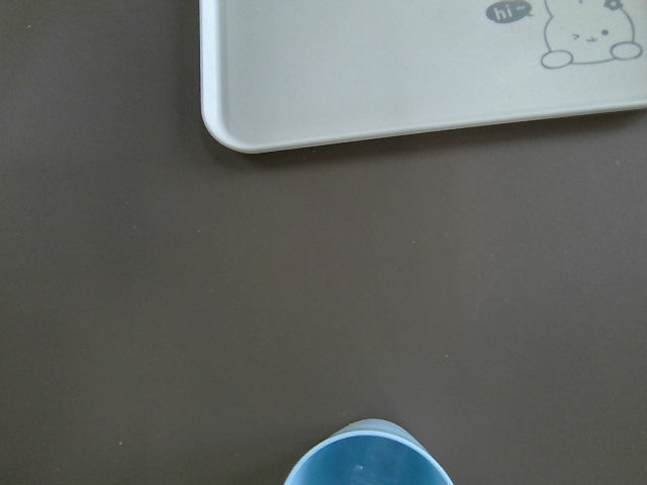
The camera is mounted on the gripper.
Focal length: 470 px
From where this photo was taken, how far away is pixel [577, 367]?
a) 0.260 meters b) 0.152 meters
a
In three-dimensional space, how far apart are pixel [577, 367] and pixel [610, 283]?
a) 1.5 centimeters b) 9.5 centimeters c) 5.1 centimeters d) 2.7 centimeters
c
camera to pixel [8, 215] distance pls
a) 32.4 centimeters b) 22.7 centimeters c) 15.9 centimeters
a
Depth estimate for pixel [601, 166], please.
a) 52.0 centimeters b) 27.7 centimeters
b
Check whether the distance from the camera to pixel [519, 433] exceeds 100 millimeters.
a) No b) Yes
b
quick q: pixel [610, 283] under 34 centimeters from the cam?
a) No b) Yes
b
